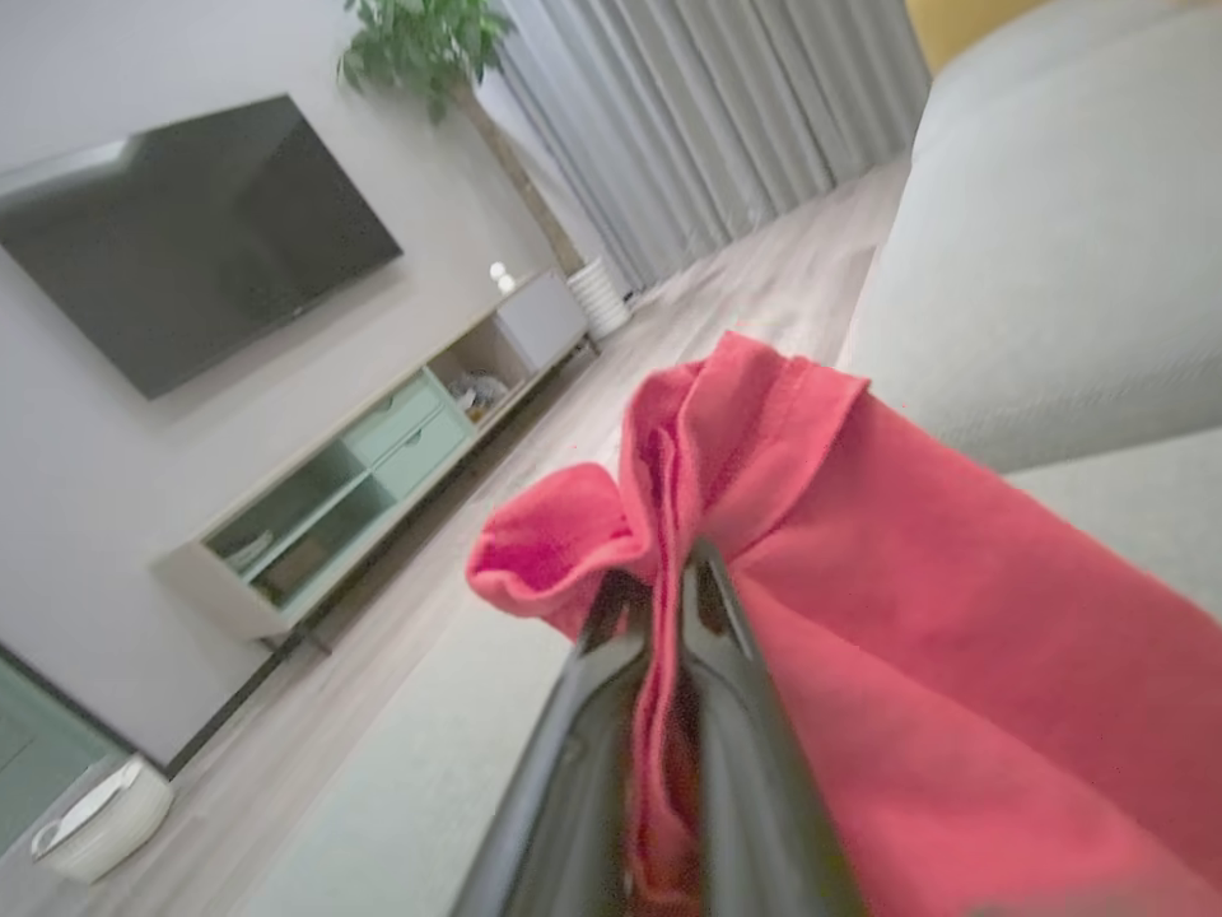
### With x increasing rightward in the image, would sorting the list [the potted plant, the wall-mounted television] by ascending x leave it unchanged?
no

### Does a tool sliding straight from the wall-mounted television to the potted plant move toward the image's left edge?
no

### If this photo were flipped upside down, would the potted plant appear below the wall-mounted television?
yes

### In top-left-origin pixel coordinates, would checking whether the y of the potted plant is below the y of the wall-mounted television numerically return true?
yes

